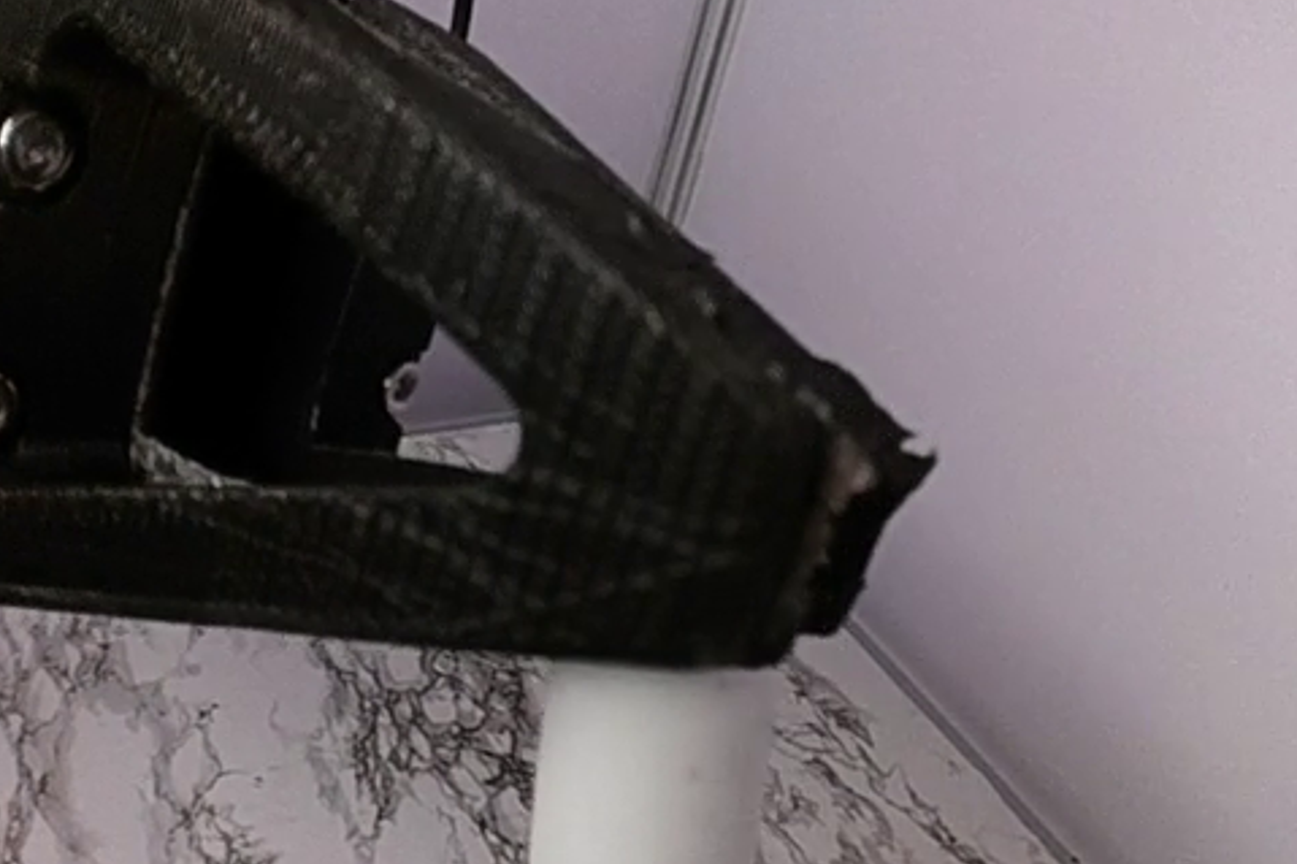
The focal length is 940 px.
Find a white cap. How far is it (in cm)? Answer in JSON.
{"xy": [656, 759], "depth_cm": 5.7}
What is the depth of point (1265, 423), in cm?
47.2
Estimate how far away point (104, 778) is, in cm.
46.8
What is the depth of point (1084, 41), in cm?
53.1
